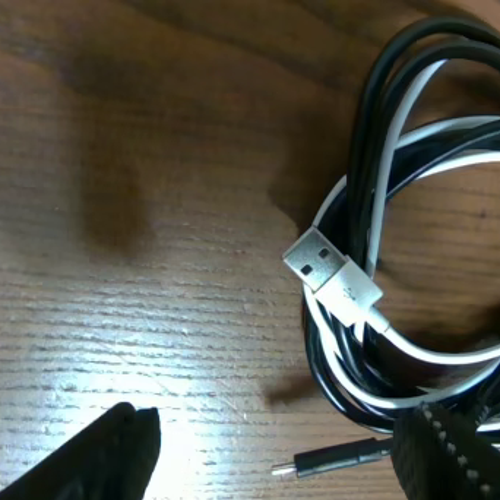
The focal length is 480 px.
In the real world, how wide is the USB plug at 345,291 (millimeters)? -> ~13 millimetres.
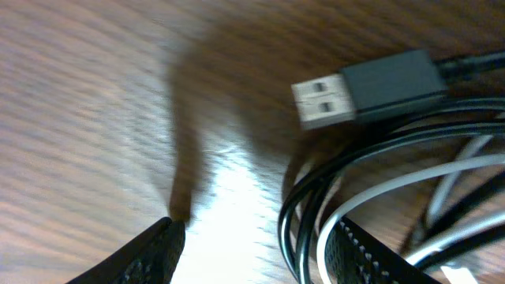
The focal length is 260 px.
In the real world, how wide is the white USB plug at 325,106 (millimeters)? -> ~13 millimetres.
